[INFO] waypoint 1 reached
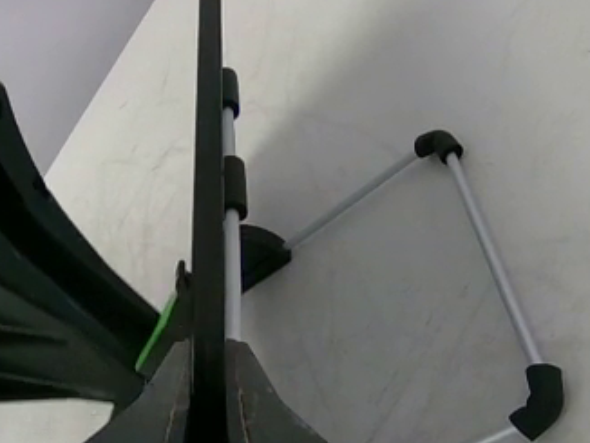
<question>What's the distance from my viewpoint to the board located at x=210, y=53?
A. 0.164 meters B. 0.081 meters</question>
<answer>A. 0.164 meters</answer>
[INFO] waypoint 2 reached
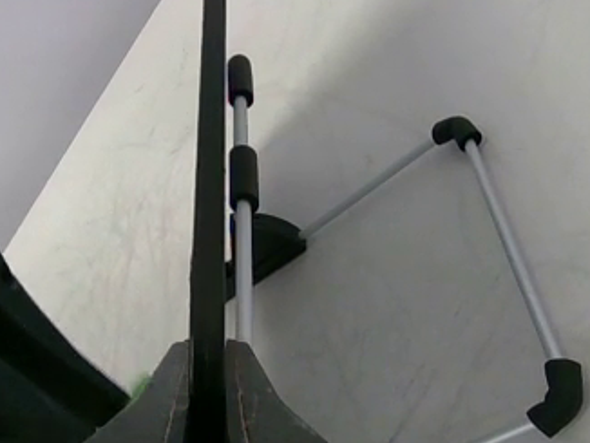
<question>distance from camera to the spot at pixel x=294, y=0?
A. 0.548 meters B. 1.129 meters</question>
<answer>A. 0.548 meters</answer>
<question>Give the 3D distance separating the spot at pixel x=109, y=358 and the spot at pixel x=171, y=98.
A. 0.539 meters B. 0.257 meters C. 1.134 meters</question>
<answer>B. 0.257 meters</answer>
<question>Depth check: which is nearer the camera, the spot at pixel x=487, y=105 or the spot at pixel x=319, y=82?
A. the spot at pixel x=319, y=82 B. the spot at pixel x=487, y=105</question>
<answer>B. the spot at pixel x=487, y=105</answer>
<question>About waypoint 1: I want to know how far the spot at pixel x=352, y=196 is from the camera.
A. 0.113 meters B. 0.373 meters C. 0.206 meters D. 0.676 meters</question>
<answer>B. 0.373 meters</answer>
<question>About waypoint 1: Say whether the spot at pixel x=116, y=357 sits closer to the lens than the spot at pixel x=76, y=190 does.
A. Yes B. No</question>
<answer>A. Yes</answer>
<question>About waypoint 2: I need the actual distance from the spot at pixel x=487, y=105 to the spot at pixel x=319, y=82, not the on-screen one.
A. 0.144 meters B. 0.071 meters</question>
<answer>A. 0.144 meters</answer>
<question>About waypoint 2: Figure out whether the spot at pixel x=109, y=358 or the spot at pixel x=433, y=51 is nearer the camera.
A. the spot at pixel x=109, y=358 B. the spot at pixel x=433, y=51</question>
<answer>B. the spot at pixel x=433, y=51</answer>
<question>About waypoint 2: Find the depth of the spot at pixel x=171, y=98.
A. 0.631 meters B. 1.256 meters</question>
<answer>A. 0.631 meters</answer>
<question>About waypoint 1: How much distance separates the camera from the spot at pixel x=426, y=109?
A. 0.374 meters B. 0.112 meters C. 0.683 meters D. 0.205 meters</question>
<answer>A. 0.374 meters</answer>
